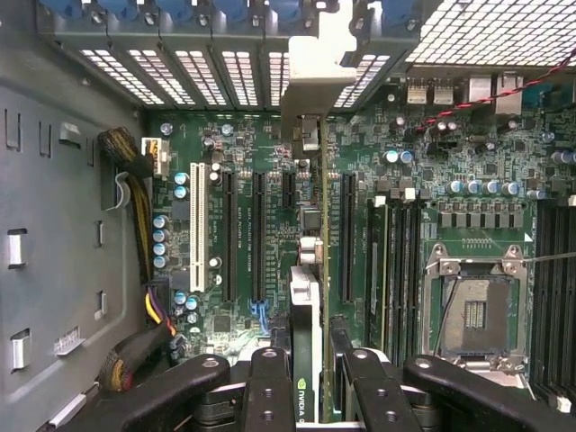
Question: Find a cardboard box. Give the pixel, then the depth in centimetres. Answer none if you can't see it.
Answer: none

Question: Find the green motherboard. Give the pixel, then the depth in centimetres. Answer none if you can't see it.
Answer: (x=422, y=180), 24.9 centimeters

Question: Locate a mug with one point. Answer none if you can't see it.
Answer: none

Question: depth of point (x=446, y=337)
Answer: 25.3 centimeters or so.

Question: Estimate the real-world distance between point (x=44, y=373) and point (x=162, y=284).
Answer: Somewhere around 9.3 centimeters.

